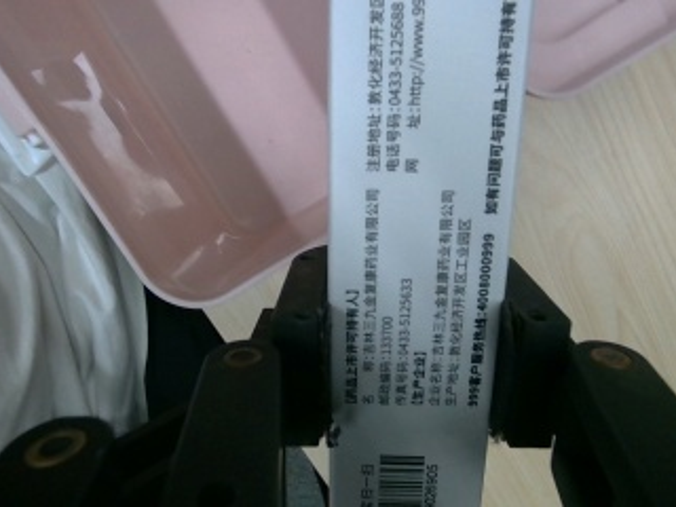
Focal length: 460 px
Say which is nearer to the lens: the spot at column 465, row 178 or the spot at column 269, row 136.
The spot at column 465, row 178.
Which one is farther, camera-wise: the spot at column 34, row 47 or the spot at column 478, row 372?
The spot at column 34, row 47.
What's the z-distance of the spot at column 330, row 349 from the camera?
Approx. 3.3 in.
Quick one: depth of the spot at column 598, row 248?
Approx. 12.5 in.
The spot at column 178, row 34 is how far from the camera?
Approx. 11.3 in.
